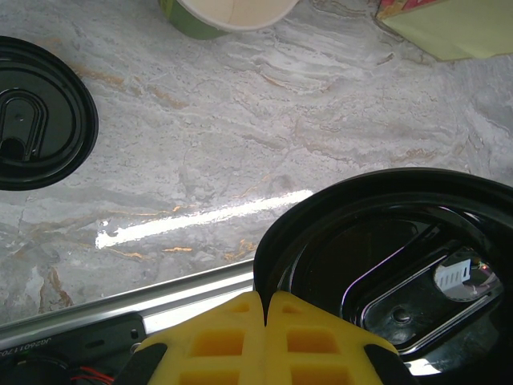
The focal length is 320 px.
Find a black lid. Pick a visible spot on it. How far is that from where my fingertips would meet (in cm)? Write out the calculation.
Where the fingertips would meet: pixel (264, 311), depth ≈ 9.3 cm
Black lid: pixel (49, 115), depth ≈ 20.7 cm
Ahead = object depth - fingertip depth = 20.7 - 9.3 = 11.4 cm
Right of the fingertips ≈ -14.2 cm
Down from the fingertips ≈ -8.6 cm
Total distance = √(ahead² + right² + down²) = √(11.4² + (-14.2)² + (-8.6)²) = 20.1 cm
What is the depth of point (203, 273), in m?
0.326
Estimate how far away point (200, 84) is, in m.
0.276
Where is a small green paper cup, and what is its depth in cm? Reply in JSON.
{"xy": [200, 19], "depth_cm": 16.5}
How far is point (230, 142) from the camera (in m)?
0.300
